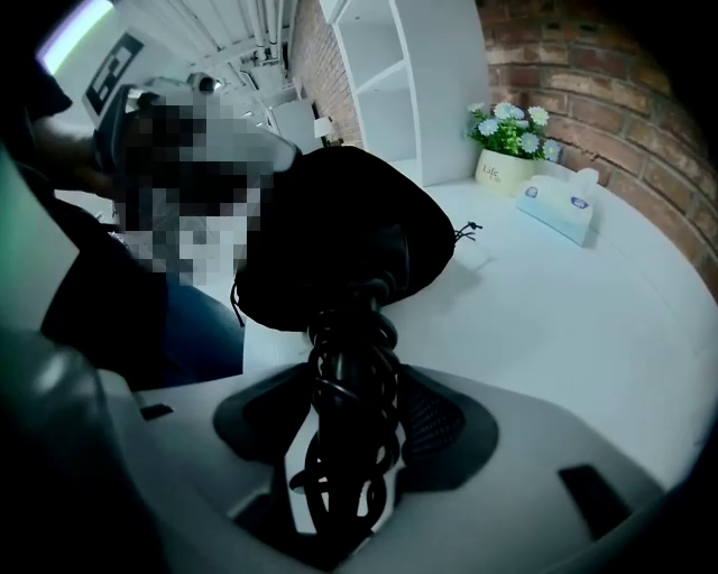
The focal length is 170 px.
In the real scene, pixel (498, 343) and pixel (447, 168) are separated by 37.4 cm, point to point.
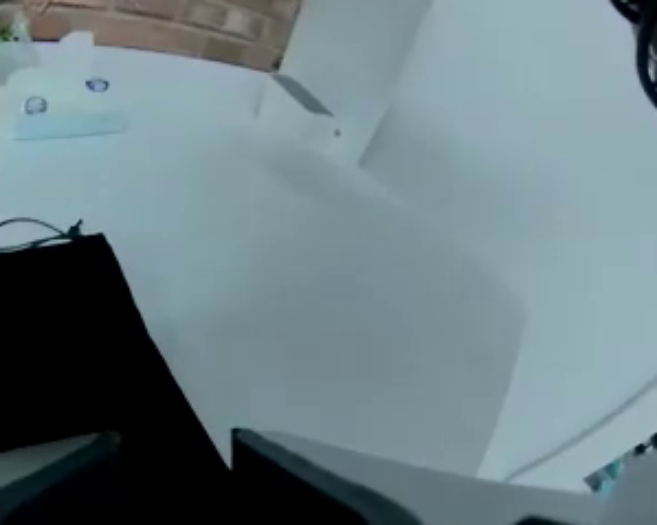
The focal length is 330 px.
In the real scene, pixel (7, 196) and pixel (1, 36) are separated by 20.4 cm, point to point.
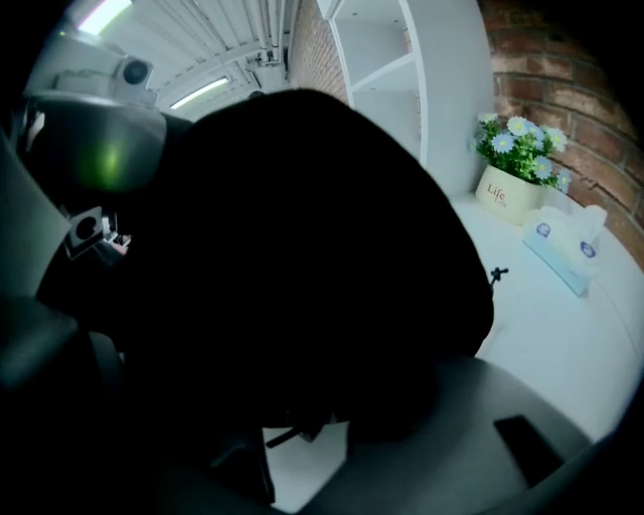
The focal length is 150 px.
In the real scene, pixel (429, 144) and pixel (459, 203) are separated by 12.9 cm, point to point.
